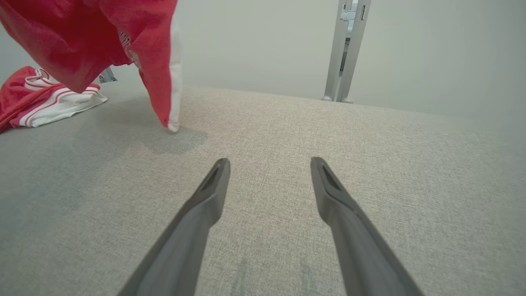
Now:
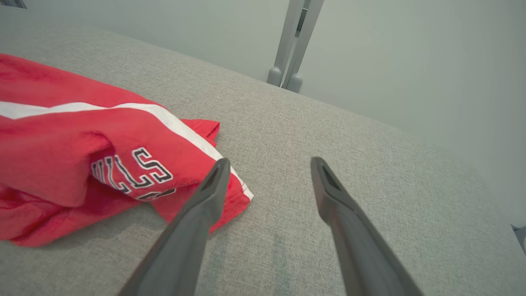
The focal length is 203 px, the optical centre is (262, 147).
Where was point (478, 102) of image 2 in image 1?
out of view
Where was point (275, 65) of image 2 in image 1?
[325, 94]
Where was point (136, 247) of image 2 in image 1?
[289, 211]
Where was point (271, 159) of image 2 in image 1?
[369, 147]
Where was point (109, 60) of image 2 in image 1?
[214, 100]
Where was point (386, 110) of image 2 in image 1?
[448, 115]
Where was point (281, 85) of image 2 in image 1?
hidden
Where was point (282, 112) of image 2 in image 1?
[360, 115]
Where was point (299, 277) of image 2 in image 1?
[438, 230]
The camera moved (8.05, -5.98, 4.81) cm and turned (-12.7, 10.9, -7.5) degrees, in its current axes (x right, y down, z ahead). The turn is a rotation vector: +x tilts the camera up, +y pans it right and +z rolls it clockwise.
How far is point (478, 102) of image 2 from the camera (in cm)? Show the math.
Match in image 1: out of view, so can't triangulate
Estimated depth ≈ 53.6 cm
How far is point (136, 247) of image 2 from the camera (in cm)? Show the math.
Match in image 1: (289, 211)
Lens distortion: small
Corrected for the turn = (289, 211) rotated by (12.7, -10.9, 7.5) degrees = (245, 164)
Parallax in x = 245 - 136 = 109 px
Pixels from centre = 245 - 262 = -17 px
Depth = (focal length * move right - pixels from centre * move ahead) / parallax = (203 * 8.05 - (-17) * 4.81) / 109 = (1634.15 - (-81.77)) / 109 = 1715.92 / 109 = 15.7 cm
